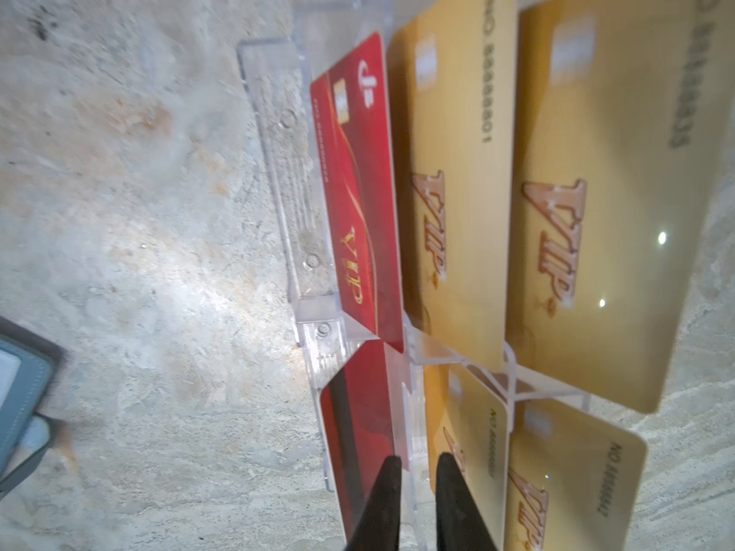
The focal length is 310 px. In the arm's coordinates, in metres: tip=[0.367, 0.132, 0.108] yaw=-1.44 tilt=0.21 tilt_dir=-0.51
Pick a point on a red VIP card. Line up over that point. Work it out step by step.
Red VIP card: at (350, 100)
Spot straight below the gripper: (389, 338)
Offset right in the image ≈ -0.014 m
Offset up in the image ≈ 0.102 m
Image right, in the arm's axes = (cos(yaw), sin(yaw)) = (cos(-1.44), sin(-1.44)) = (0.130, -0.991)
Image up, in the arm's axes = (-sin(yaw), cos(yaw)) = (0.991, 0.130)
Move = offset right × image right + offset up × image up = -0.014 × (0.130, -0.991) + 0.102 × (0.991, 0.130) = (0.099, 0.027) m
New position = tip + move = (0.367, 0.132) + (0.099, 0.027) = (0.466, 0.159) m
Length of the move = √(0.099² + 0.027²) = 0.103 m
Lined up already (within 0.02 m)? 0.103 ≥ 0.02, so no
